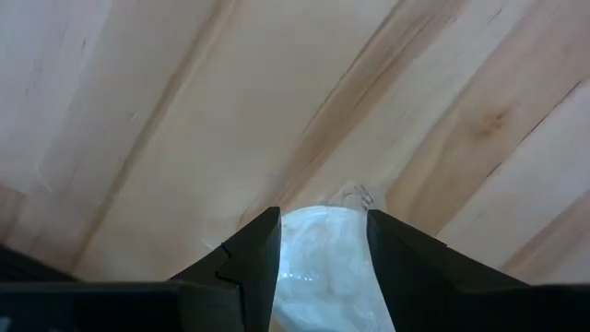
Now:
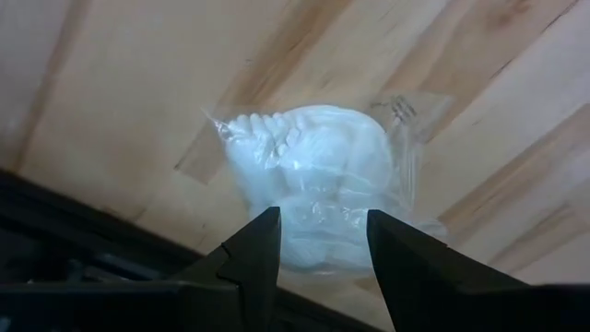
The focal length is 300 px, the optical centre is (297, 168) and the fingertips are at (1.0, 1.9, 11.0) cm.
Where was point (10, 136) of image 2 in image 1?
[73, 244]
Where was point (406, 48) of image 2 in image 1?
[405, 159]
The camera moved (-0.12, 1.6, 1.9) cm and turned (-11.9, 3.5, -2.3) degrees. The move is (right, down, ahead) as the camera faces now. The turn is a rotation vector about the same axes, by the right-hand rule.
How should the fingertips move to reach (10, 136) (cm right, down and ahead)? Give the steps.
In image 1: (73, 244)
Lens distortion: small
With the camera's turn undone = (73, 244) rotated by (11.9, -3.5, 2.3) degrees = (48, 173)
Parallax in x = 48 - 10 = 38 px
Pixels from centre = 48 - 297 = -249 px
Depth = (focal length · move right - pixels from centre · move ahead) / parallax = (300 · (-0.12) - (-249) · 1.9) / 38 = (-36 - (-473.1)) / 38 = 437.1 / 38 = 11.5 cm
Right of the camera ≈ -11.2 cm
Down from the camera ≈ -1.3 cm
Offset = (right, down, depth) - fingertips = (-11.2, -1.3, 11.5) - (1.0, 1.9, 11.0) = (-12.2, -3.2, 0.5) cm
Between the fingers? no
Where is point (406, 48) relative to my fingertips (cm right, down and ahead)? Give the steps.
In image 1: (405, 159)
Lens distortion: small
With the camera's turn undone = (405, 159) rotated by (11.9, -3.5, 2.3) degrees = (389, 100)
Parallax in y = 100 - 48 = 52 px
Pixels from centre = 100 - 168 = -68 px
Depth = (focal length · move down - pixels from centre · move ahead) / parallax = (300 · 1.6 - (-68) · 1.9) / 52 = (480 - (-129.2)) / 52 = 609.2 / 52 = 11.7 cm
Right of the camera = (x - centre x) · depth / focal length = (406 - 297) · 11.7 / 300 = 4.3 cm
Down from the camera = (y - centre y) · depth / focal length = (48 - 168) · 11.7 / 300 = -4.7 cm
Offset = (right, down, depth) - fingertips = (4.3, -4.7, 11.7) - (1.0, 1.9, 11.0) = (3.3, -6.6, 0.7) cm
Between the fingers? no
